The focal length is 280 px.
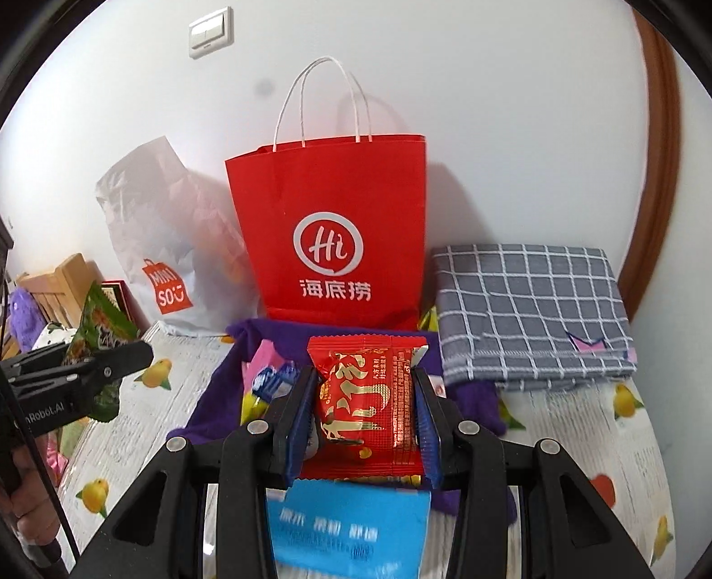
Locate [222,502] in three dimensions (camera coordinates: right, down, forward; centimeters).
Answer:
(-3.1, 4.8, 4.5)

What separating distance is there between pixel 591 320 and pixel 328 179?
430 mm

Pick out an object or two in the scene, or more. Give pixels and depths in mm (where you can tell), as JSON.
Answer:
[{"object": "pink packet", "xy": [263, 357], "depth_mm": 300}, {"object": "blue-wrapped candy", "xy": [272, 380], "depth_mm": 259}, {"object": "red paper bag", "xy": [330, 231], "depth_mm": 311}, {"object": "purple cloth", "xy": [221, 394], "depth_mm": 308}, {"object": "blue packet", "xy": [349, 528], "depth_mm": 153}, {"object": "tablecloth", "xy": [629, 447]}]

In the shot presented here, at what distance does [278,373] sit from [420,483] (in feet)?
0.603

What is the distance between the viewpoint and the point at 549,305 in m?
0.347

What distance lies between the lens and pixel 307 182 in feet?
0.924

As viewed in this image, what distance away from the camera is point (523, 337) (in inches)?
12.13

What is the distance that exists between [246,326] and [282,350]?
65mm

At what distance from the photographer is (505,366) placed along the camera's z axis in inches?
10.98

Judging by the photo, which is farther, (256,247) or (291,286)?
(291,286)

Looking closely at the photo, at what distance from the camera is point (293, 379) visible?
259mm

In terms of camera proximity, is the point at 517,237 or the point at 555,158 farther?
the point at 517,237

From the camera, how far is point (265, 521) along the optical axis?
0.045 meters

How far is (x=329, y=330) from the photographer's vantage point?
1.245 ft

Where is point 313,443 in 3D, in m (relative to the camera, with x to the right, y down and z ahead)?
(-0.016, 0.056, 0.090)

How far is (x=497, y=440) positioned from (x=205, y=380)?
40.0 centimetres

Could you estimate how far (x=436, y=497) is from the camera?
0.626ft

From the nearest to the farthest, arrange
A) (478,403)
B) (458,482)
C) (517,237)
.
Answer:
(458,482), (478,403), (517,237)
